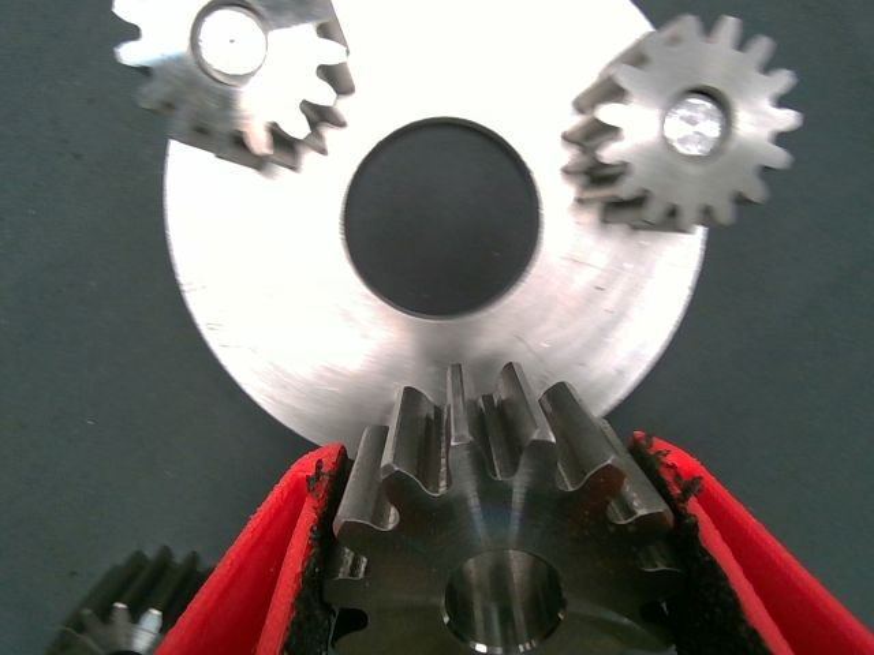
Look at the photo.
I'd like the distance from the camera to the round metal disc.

It's 134 mm away.

